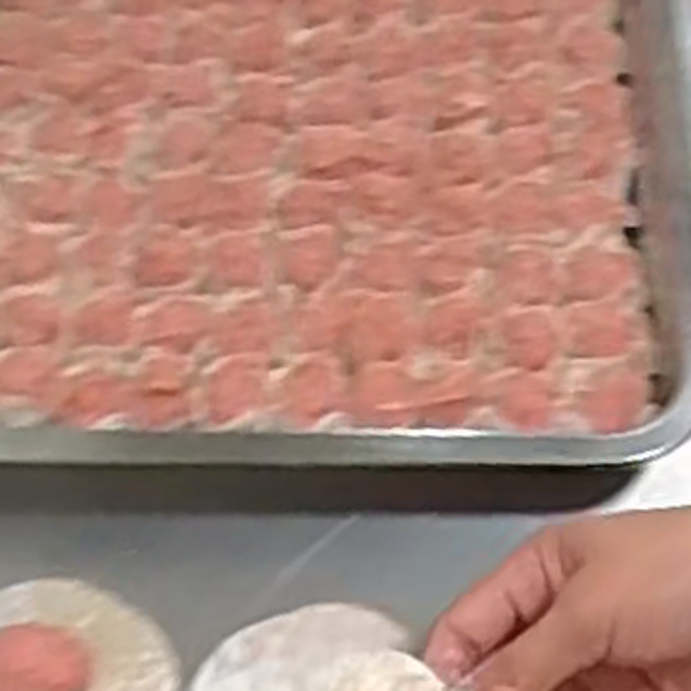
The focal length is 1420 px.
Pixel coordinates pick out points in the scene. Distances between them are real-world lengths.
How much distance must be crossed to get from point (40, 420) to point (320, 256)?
0.128 metres

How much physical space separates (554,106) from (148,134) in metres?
0.173

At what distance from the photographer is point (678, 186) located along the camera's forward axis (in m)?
0.606

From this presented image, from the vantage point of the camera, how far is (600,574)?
390 mm

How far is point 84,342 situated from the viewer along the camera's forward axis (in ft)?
1.826

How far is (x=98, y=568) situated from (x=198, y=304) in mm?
110

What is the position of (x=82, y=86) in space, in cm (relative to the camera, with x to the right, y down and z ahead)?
(-11.2, -11.0, 62.4)

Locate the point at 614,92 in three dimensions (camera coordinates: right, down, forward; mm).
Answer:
(117, -110, 619)

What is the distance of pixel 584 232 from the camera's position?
0.577 meters

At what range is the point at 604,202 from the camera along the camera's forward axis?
0.586 meters

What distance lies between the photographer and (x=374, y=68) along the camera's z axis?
2.056 ft

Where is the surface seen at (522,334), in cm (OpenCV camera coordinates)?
(6.9, -0.4, 55.2)

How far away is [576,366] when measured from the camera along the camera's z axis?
0.542 meters

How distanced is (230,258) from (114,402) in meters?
0.079

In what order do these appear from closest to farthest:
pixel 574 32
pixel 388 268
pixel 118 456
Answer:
pixel 118 456, pixel 388 268, pixel 574 32

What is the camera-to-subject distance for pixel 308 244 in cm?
57.9

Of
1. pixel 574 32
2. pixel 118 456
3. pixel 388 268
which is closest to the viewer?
pixel 118 456

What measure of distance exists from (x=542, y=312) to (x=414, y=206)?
0.072 meters

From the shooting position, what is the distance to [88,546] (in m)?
0.559

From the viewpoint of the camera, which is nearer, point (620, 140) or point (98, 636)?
point (98, 636)

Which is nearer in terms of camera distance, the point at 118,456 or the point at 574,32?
the point at 118,456

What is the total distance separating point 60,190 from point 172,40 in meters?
0.092

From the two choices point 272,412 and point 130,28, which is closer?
point 272,412
